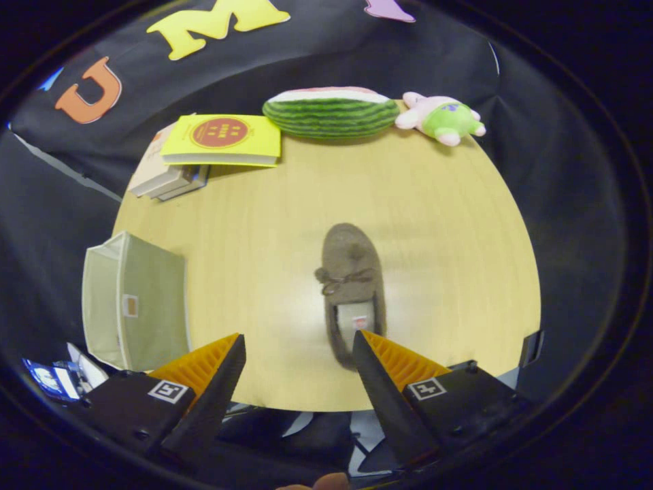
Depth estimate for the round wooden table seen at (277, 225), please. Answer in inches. 16.1 inches
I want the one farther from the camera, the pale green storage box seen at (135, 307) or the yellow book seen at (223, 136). The yellow book
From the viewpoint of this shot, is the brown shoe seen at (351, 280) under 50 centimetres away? Yes
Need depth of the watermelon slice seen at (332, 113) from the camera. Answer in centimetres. 35.3 centimetres
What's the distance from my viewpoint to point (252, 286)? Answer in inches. 14.4 inches
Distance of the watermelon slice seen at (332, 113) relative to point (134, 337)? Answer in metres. 0.566 metres
